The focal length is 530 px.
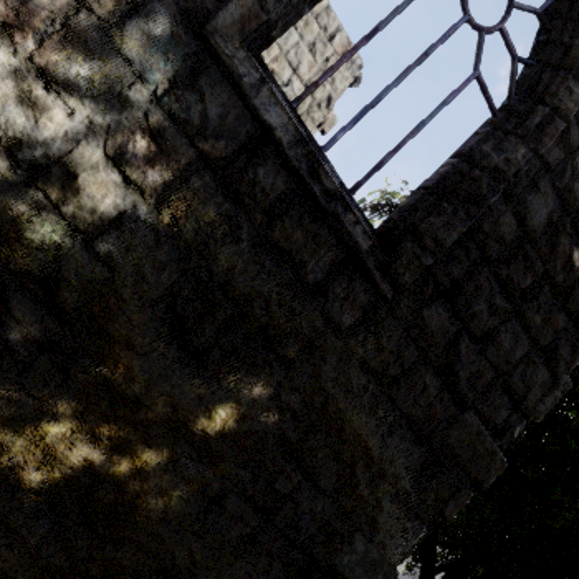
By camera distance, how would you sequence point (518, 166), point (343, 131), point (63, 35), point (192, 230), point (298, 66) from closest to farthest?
1. point (63, 35)
2. point (192, 230)
3. point (343, 131)
4. point (518, 166)
5. point (298, 66)

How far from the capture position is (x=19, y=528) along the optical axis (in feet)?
9.64

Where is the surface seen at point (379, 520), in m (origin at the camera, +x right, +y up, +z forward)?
(0.68, -1.80, 4.19)

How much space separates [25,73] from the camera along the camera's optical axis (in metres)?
2.57

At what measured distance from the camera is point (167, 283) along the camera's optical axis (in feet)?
10.2

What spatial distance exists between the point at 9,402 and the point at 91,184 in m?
1.30

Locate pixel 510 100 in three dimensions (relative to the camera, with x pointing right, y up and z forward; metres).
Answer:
(1.64, 1.43, 4.29)

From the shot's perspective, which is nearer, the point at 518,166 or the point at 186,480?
the point at 186,480

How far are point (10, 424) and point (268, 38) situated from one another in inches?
108

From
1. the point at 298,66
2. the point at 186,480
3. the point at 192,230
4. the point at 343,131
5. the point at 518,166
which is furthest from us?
the point at 298,66

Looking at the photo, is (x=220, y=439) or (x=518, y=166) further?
(x=518, y=166)

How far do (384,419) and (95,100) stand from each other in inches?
115

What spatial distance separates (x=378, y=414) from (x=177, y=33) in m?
2.86

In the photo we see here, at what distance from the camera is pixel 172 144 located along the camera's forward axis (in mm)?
2972

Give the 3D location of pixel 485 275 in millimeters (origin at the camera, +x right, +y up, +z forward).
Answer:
(1454, 102, 4220)

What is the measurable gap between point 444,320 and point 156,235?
228 centimetres

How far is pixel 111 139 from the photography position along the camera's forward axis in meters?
2.82

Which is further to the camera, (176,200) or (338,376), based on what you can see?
(338,376)

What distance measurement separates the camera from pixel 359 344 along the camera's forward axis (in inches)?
150

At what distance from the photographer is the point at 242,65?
305 centimetres

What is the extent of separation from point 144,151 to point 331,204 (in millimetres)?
1221

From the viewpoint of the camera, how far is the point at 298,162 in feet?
10.7

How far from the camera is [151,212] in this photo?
2.98m
